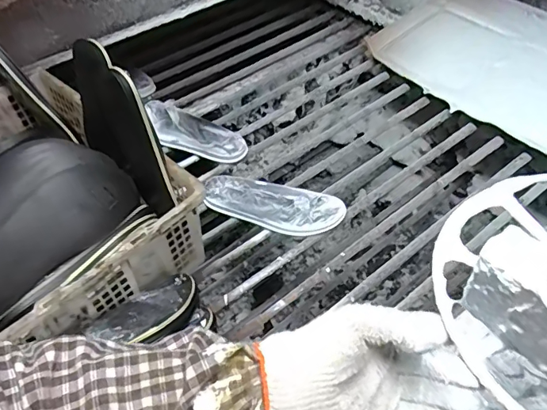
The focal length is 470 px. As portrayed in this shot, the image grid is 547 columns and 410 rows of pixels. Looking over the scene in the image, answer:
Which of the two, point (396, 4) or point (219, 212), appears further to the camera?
point (396, 4)

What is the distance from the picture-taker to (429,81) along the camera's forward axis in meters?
1.122

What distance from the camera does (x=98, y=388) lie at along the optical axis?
32.9cm

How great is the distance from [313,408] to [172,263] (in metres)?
0.407

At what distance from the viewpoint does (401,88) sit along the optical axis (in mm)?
1159

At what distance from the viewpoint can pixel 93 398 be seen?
32.4cm

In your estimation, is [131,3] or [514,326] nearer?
[514,326]

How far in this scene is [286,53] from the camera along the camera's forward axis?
4.315 ft

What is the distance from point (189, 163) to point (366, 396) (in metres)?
0.753

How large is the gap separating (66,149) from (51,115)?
8.17 inches

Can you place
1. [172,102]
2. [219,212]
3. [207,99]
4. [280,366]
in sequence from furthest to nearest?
1. [207,99]
2. [172,102]
3. [219,212]
4. [280,366]

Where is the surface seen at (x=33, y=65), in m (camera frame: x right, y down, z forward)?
(-0.436, -0.254, 0.860)

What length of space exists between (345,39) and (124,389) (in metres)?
1.228

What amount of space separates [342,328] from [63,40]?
2.729ft

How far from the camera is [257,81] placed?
124.2 centimetres

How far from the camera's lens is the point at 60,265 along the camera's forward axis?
0.650 metres

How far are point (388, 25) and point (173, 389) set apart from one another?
3.782ft

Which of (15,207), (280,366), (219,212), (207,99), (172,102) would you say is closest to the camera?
(280,366)

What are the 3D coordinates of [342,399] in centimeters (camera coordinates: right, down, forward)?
(5.0, 14.1, 34.2)

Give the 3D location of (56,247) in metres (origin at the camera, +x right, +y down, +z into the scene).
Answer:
(-0.294, 0.058, 0.643)

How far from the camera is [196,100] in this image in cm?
118.9

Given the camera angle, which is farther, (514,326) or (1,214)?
(1,214)

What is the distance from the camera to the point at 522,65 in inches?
41.70
